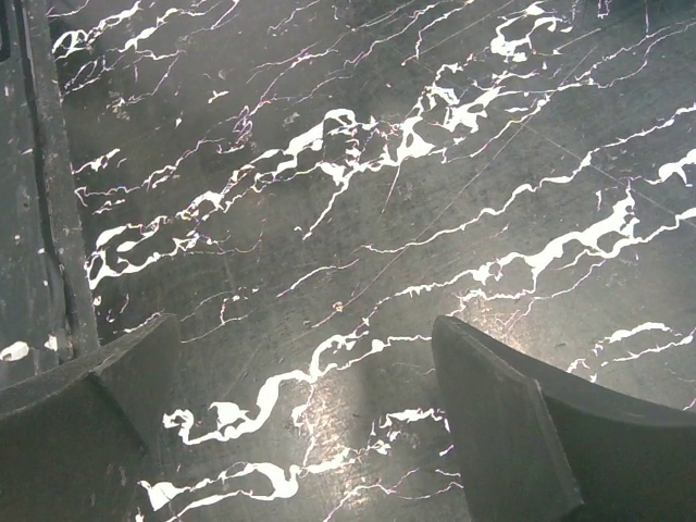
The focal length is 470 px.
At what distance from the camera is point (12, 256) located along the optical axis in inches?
13.58

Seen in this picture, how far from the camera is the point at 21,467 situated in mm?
64

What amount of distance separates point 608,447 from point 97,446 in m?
0.09

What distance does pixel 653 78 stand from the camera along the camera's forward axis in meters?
0.27

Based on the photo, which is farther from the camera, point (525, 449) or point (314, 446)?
point (314, 446)

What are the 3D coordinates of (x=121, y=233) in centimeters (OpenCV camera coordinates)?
(-16.2, -2.0, 32.5)

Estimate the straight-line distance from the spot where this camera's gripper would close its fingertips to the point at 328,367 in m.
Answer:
0.12

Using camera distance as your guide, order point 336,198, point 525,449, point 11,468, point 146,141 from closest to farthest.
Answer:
point 11,468 → point 525,449 → point 336,198 → point 146,141

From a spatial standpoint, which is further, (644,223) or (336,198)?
(336,198)

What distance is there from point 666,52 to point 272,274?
255 millimetres

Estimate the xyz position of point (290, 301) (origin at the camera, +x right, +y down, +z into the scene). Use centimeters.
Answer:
(-3.5, 2.5, 28.3)

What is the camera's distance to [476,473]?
11.3 centimetres

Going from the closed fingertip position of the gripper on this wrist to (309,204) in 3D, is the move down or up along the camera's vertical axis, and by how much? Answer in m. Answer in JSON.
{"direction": "up", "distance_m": 0.056}

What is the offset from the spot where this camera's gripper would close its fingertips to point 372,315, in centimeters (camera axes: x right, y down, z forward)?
(2.7, 1.1, 12.2)

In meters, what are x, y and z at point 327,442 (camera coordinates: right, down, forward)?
(-0.011, 0.099, 0.256)

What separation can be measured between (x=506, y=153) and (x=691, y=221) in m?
0.10

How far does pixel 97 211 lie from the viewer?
1.098 ft

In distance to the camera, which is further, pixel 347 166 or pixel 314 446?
pixel 347 166

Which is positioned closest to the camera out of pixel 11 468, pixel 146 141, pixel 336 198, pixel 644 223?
pixel 11 468

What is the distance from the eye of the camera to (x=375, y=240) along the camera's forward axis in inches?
11.08

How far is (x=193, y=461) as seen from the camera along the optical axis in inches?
10.58

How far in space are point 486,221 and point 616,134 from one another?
8.3 cm

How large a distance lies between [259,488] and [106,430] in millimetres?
190

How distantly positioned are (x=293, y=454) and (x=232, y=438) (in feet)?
0.12

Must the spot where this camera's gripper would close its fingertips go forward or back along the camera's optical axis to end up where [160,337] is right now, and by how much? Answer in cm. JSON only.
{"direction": "back", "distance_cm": 2.3}

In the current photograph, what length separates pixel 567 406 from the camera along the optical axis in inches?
2.96

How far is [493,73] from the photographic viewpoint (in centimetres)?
29.4
